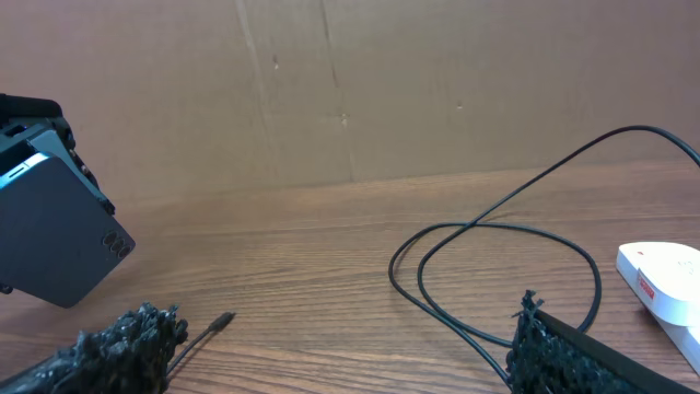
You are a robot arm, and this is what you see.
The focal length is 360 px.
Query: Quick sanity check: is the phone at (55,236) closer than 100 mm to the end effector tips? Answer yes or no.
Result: no
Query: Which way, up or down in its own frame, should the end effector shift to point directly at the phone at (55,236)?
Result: down
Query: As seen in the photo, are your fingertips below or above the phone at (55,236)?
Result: below
